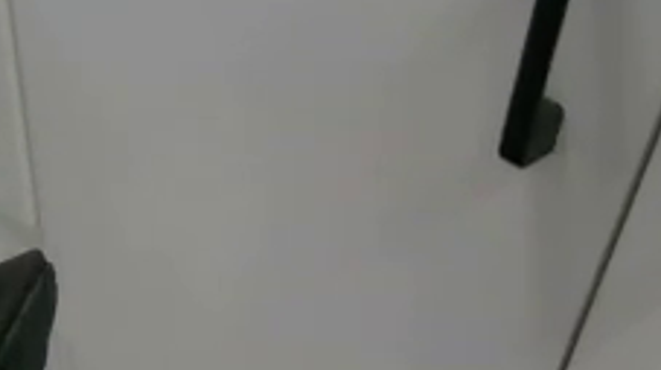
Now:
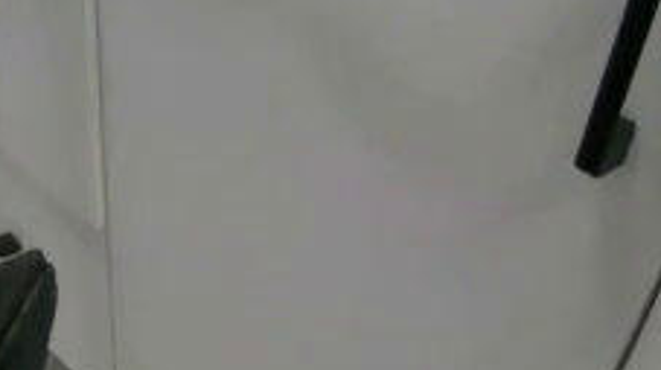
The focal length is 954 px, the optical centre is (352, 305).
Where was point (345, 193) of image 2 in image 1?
[273, 186]
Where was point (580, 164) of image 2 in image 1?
[505, 154]
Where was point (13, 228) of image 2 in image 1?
out of view
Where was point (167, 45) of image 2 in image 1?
[83, 33]
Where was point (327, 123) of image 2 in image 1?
[249, 112]
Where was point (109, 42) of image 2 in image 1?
[25, 32]
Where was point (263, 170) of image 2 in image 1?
[189, 163]
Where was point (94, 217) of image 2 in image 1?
[28, 215]
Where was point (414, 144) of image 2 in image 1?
[339, 132]
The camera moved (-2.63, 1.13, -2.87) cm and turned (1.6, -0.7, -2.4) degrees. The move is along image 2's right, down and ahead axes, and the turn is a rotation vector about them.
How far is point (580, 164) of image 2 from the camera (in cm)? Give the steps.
Same point in image 1: (505, 154)
Lens distortion: small
Corrected for the turn = (505, 154) rotated by (-1.6, 0.7, 2.4) degrees = (522, 188)
Shift in x = 522 - 580 = -58 px
Pixels from centre = 522 - 352 = 170 px
Depth = (focal length · move right - pixels from centre · move ahead) / shift = (954 · (-2.63) - 170 · (-2.87)) / (-58) = (-2509.02 - (-487.9)) / (-58) = -2021.12 / (-58) = 34.8 cm
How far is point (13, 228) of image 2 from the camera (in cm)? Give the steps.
Same point in image 1: out of view, so can't triangulate
Depth by eye ≈ 82.6 cm
